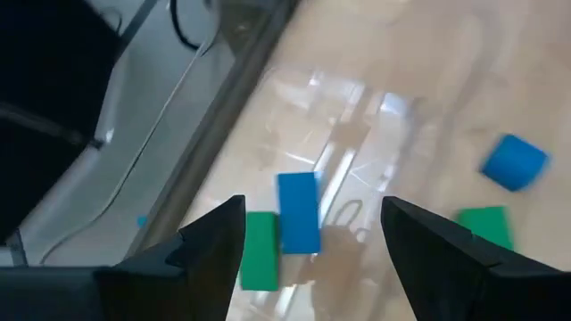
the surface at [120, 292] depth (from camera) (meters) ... 0.038
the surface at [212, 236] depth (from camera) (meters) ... 0.072
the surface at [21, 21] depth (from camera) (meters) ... 0.965
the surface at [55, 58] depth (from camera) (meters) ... 1.075
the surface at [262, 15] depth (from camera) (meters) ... 0.266
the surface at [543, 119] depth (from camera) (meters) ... 0.230
